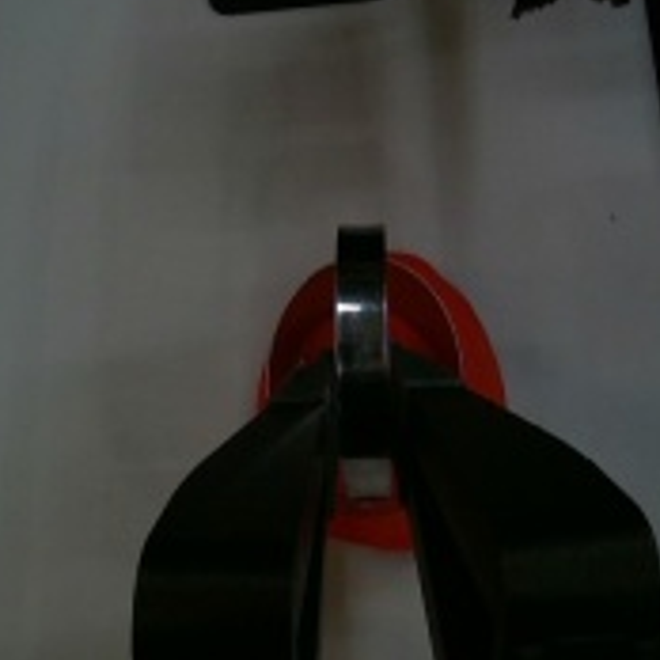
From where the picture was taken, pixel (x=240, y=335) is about 8.4 in away.
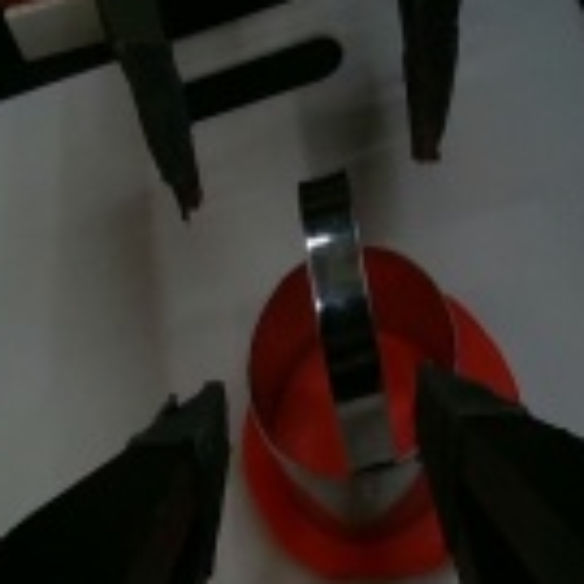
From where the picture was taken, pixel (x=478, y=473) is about 4.3 in away.
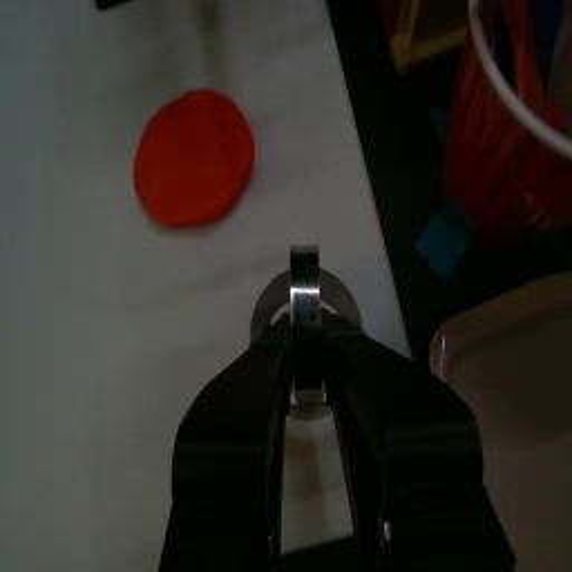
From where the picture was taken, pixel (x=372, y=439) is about 3.1 in away.
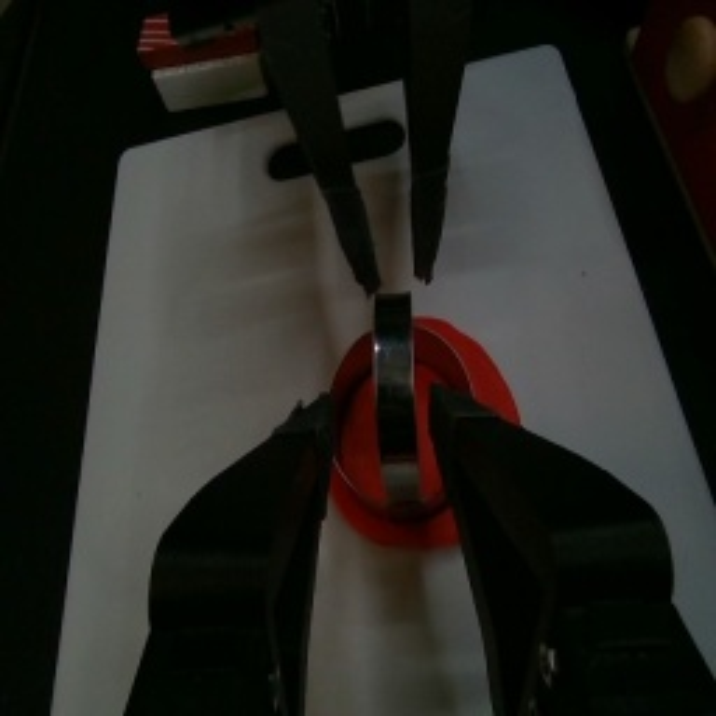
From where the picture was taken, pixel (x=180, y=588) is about 2.8 in away.
